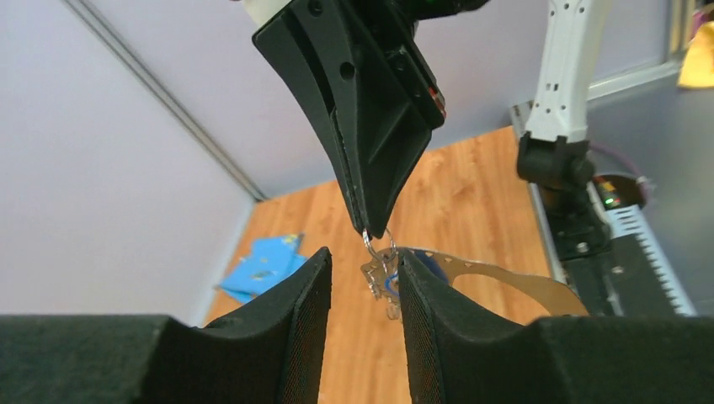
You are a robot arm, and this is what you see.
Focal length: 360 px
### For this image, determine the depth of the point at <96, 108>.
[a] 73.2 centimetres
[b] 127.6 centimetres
[a]

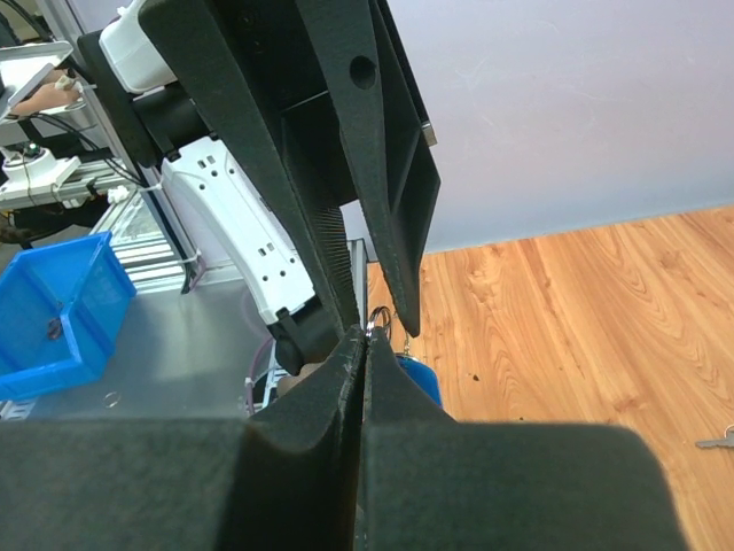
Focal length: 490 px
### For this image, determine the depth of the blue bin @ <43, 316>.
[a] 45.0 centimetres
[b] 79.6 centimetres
[b]

